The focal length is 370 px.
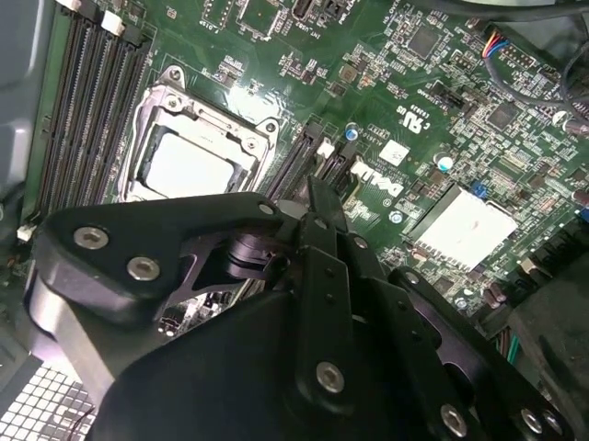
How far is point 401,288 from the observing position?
108 millimetres

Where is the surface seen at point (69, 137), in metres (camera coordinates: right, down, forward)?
(-0.127, -0.046, 0.206)

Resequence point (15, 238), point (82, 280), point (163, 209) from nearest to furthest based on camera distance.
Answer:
point (82, 280) → point (163, 209) → point (15, 238)

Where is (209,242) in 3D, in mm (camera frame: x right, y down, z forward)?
(-23, 7, 99)

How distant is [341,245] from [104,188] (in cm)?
16.7

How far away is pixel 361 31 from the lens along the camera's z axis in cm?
17.3

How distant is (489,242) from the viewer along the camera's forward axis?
0.716ft

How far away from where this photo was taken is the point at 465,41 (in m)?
0.173

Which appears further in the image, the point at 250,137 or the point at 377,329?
the point at 250,137

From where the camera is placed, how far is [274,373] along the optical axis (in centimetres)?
6.8

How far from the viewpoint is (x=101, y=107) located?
19.7 centimetres

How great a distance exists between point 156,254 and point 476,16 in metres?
0.172

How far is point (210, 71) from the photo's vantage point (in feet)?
0.611

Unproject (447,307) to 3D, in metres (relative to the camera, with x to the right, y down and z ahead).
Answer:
(0.050, 0.029, 0.116)

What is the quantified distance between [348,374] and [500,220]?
0.607ft

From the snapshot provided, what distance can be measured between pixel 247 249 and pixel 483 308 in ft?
0.702

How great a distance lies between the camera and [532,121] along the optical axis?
0.190 m

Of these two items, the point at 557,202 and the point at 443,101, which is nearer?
the point at 443,101

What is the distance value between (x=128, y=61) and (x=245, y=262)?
0.444ft

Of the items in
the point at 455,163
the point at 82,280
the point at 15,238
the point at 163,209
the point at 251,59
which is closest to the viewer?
the point at 82,280

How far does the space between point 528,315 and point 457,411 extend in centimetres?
18.3

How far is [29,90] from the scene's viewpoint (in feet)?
0.625

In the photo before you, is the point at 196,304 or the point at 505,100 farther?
the point at 196,304
